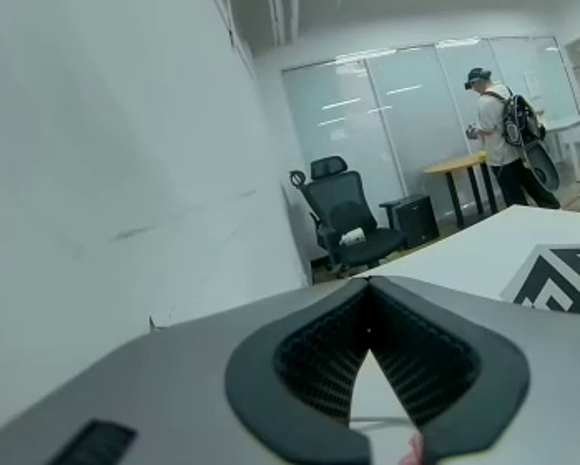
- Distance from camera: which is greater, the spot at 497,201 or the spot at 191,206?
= spot at 497,201
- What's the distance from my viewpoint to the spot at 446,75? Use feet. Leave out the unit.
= 8.2
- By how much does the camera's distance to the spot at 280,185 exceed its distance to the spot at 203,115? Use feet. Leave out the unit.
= 5.4
